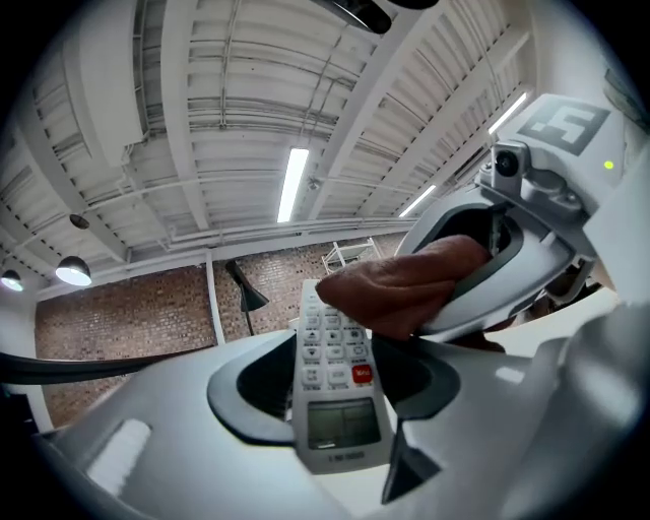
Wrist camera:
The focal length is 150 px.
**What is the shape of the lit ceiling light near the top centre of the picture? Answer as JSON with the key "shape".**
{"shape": "long thin rectangle"}

**Is the point at (x=202, y=286) further away from the camera than the remote control at (x=330, y=386)? Answer yes or no.**
Yes

**please estimate depth for the point at (x=238, y=232)
Measure in m. Just the number.**
2.38

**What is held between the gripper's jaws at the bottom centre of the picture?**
It is a white remote control with a small screen and several buttons.

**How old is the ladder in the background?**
Can't tell from the photo.

**Give the depth of the point at (x=202, y=248) relative to the camera. Measure in m. Just the number.**
2.22

